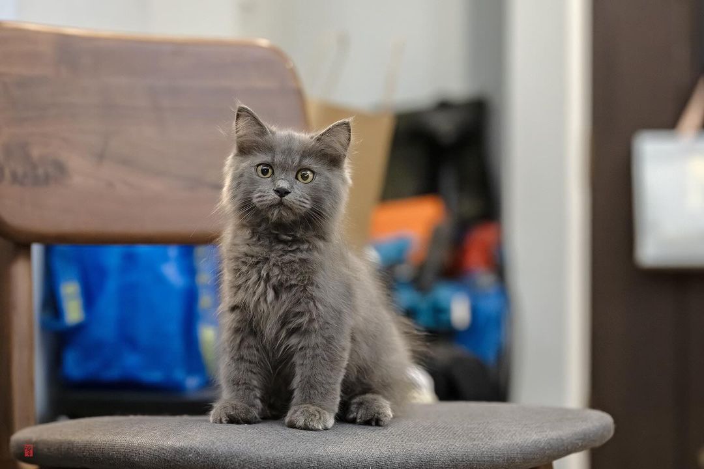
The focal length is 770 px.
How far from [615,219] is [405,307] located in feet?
3.23

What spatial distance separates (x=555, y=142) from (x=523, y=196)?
26 cm

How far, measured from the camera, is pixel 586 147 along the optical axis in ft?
9.05

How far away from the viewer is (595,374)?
2.60 meters

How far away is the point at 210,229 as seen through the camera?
1.34 m

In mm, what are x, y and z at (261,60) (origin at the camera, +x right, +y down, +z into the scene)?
(-166, -319, 1418)

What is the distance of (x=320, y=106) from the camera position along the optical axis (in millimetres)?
1904

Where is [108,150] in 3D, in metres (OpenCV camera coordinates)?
(-0.42, -0.14, 1.32)

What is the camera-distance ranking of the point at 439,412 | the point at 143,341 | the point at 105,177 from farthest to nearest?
the point at 143,341 > the point at 105,177 > the point at 439,412

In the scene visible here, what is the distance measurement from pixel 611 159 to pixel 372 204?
1042mm

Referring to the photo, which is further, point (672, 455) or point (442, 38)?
point (442, 38)

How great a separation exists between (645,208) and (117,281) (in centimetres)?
164

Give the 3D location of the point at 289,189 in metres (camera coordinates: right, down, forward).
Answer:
(-0.08, -0.05, 0.94)

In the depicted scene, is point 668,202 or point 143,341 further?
point 668,202

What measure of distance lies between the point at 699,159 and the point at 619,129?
29 cm

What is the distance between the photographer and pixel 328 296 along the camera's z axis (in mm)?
963

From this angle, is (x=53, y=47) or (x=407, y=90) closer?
(x=53, y=47)

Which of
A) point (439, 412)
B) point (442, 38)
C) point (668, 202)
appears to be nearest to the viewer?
point (439, 412)

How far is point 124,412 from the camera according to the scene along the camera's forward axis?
197cm

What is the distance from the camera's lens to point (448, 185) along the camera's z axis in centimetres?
372

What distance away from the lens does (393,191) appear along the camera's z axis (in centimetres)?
388

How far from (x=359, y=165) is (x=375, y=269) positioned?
30.2 inches

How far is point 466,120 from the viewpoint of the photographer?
3.75m
